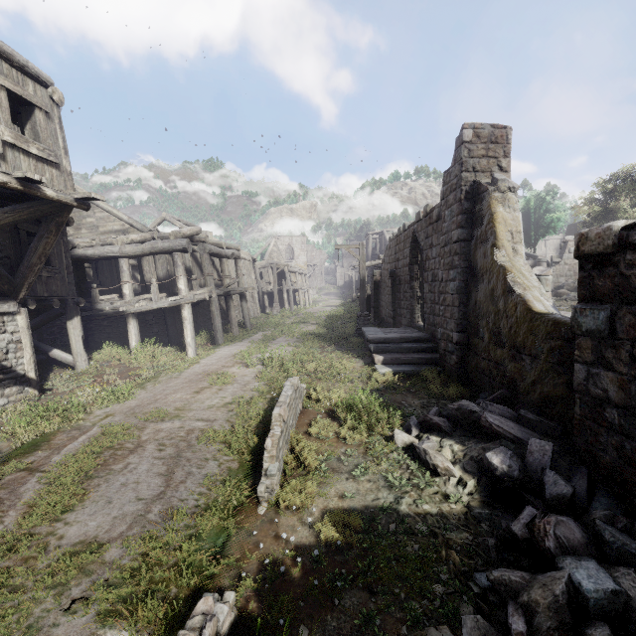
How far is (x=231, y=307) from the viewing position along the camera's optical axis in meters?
17.7

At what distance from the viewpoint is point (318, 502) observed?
4812 mm

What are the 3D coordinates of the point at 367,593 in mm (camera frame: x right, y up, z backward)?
(540, -3030, -3494)

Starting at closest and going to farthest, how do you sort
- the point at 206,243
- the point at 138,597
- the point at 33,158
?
the point at 138,597
the point at 33,158
the point at 206,243

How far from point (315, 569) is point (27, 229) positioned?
12.0 m

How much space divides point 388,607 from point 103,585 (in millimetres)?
3054

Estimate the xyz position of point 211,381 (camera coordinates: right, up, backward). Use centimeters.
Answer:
(-315, -186, -939)

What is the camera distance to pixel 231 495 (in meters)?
4.71

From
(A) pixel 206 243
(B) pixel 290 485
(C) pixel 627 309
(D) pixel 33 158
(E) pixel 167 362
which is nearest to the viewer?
(C) pixel 627 309

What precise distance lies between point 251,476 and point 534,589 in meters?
4.01

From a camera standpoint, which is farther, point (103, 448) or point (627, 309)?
point (103, 448)

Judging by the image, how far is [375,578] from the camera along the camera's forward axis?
12.0 ft

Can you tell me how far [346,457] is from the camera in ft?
18.9

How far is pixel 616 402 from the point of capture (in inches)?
158

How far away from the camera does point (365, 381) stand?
955 centimetres

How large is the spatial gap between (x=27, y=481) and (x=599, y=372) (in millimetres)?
8785

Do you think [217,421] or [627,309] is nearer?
[627,309]

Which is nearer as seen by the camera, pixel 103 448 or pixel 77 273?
pixel 103 448

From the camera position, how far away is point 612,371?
4051mm

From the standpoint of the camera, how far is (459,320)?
8.90 m

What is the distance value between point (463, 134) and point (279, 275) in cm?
3310

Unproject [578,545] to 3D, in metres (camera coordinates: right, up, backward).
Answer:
(2.81, -2.44, -3.42)

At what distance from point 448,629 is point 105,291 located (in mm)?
17859
